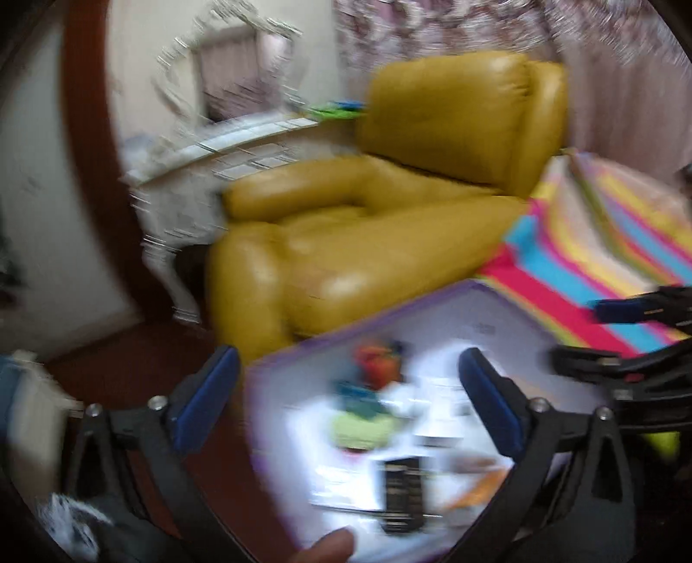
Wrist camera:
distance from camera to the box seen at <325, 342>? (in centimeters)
28.8cm.

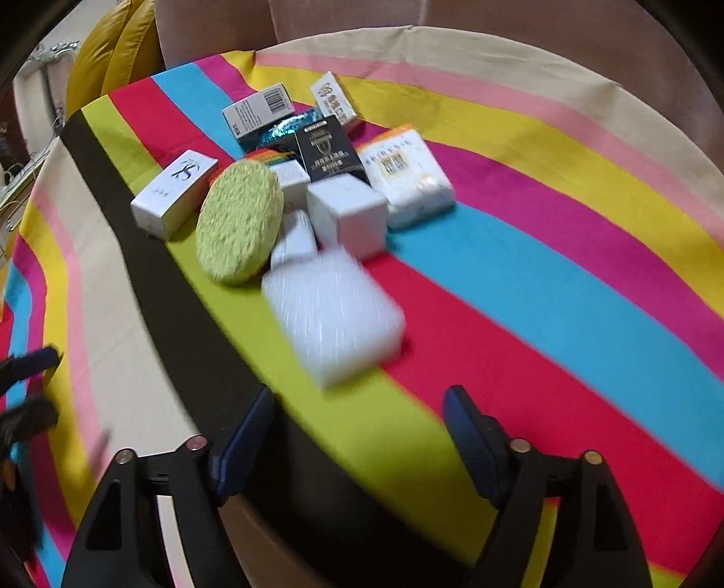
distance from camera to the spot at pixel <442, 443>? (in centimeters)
10.9cm.

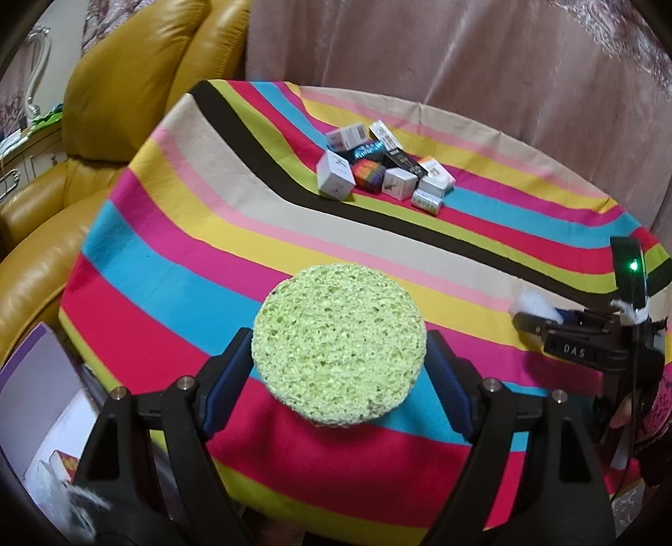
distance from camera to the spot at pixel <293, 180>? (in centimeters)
37.2cm.

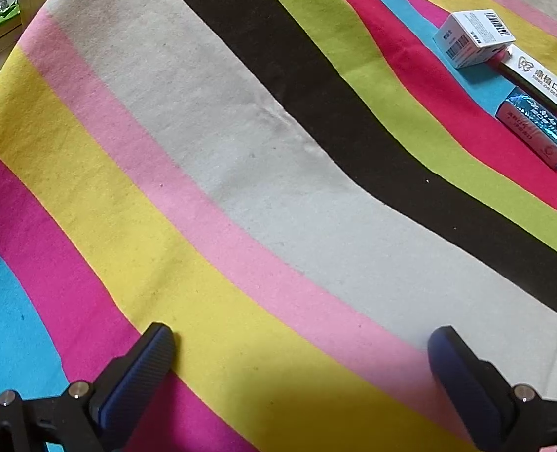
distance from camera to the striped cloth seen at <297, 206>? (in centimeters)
14.3cm.

